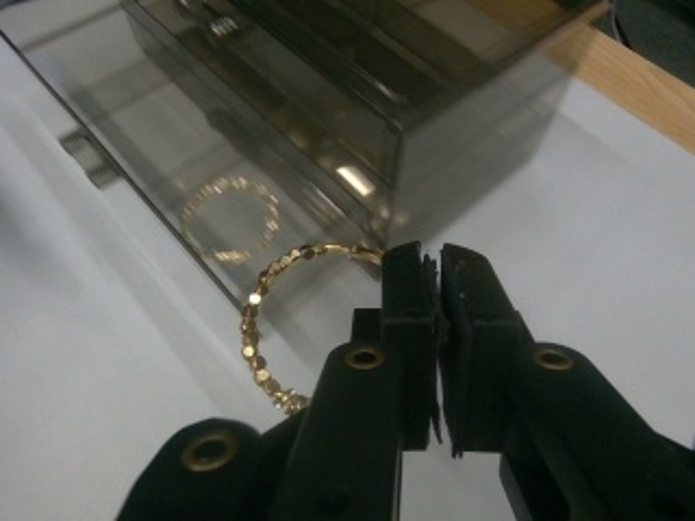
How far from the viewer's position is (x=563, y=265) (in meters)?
0.251

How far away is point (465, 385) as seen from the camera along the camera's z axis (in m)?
0.076

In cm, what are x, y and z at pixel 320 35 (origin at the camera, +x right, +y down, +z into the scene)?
(-1.0, -8.3, 17.5)

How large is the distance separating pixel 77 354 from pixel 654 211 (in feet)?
1.053

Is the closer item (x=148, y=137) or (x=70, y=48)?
(x=148, y=137)

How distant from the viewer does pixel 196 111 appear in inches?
11.81

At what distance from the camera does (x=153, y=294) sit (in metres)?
0.239

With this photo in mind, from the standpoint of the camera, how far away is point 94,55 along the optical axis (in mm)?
325

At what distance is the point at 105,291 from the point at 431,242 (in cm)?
16.6

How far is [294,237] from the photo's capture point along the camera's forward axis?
25.6 cm

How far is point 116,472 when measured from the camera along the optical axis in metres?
0.199

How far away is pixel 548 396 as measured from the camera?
62 mm

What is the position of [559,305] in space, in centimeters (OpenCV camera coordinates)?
(11.1, 2.3, 23.9)

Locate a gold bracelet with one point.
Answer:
(259, 326)

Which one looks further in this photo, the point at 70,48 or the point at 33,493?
the point at 70,48

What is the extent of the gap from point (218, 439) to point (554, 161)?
0.937 ft

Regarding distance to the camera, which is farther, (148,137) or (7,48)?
(7,48)

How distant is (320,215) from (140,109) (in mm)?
137
